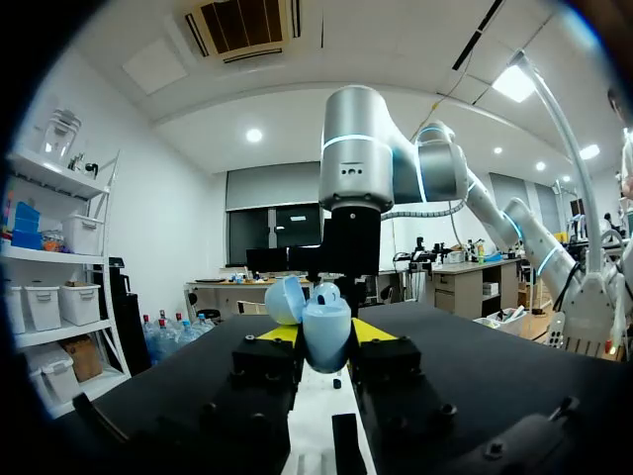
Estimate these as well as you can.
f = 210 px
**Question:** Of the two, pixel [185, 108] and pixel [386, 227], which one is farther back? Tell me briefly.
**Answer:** Looking at pixel [185, 108] and pixel [386, 227], the one further back is pixel [386, 227].

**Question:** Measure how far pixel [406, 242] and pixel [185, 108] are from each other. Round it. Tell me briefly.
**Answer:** Pixel [406, 242] and pixel [185, 108] are 3.4 m apart.

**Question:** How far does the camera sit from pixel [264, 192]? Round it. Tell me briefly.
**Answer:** Pixel [264, 192] appears at a camera distance of 3.1 m.

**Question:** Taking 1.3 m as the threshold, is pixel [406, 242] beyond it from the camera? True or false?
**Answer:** true

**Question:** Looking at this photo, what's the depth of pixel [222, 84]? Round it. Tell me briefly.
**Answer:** The camera sees pixel [222, 84] at a depth of 1.3 m.

